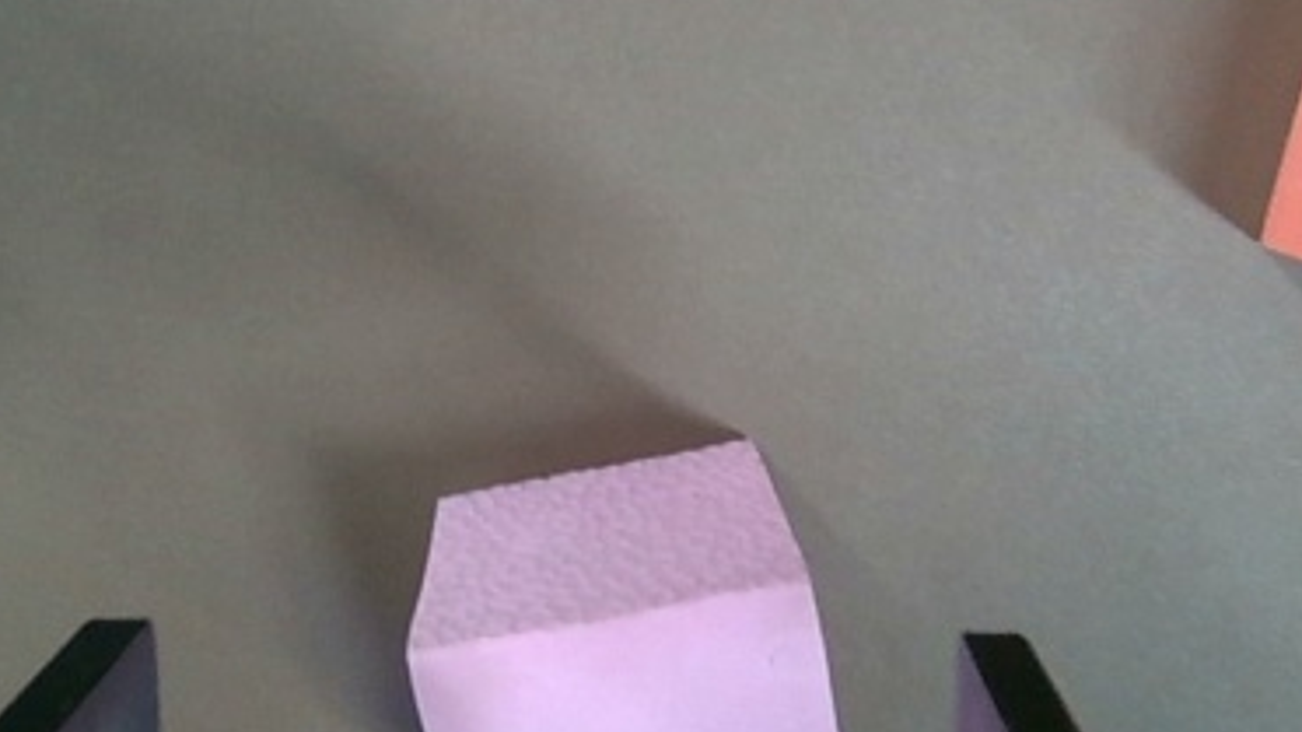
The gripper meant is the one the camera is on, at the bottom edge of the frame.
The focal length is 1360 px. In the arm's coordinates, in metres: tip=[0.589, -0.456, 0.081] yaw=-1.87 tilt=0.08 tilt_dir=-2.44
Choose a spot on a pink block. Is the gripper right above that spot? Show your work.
Pink block: pixel (638, 719)
Where the gripper would land: (556, 544)
Gap right in the picture ≈ 0.011 m
Gap up in the picture ≈ -0.019 m
Picture right, in the arm's axes = (cos(yaw), sin(yaw)) = (cos(-1.87), sin(-1.87)) = (-0.295, -0.956)
Picture up, in the arm's axes = (-sin(yaw), cos(yaw)) = (0.956, -0.295)
Move = gap right × picture right + gap up × picture up = 0.011 × (-0.295, -0.956) + (-0.019) × (0.956, -0.295) = (-0.021, -0.005) m
Goal = tip + move = (0.589, -0.456) + (-0.021, -0.005) = (0.568, -0.461) m
Length of the move = √((-0.021)² + (-0.005)²) = 0.022 m
Lined up (within 0.02 m)? 0.022 ≥ 0.02, so no
